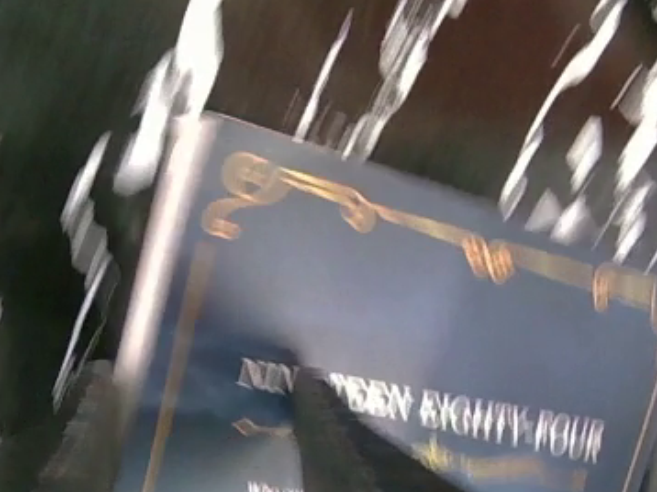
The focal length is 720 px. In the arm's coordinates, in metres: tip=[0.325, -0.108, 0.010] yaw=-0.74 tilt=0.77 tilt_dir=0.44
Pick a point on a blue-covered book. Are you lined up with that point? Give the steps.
Blue-covered book: at (511, 355)
Where the gripper would land if lowered vertically: (217, 389)
Gap right in the image ≈ 0.067 m
Gap up in the image ≈ 0.005 m
Image right, in the arm's axes = (cos(yaw), sin(yaw)) = (cos(-0.74), sin(-0.74)) = (0.738, -0.674)
Image up, in the arm's axes = (-sin(yaw), cos(yaw)) = (0.674, 0.738)
Move = gap right · image right + gap up · image up = 0.067 · (0.738, -0.674) + 0.005 · (0.674, 0.738) = (0.053, -0.041) m
Goal = tip + move = (0.325, -0.108) + (0.053, -0.041) = (0.378, -0.149) m
Length of the move = √(0.053² + (-0.041)²) = 0.067 m
Lined up (within 0.02 m)? 0.067 ≥ 0.02, so no
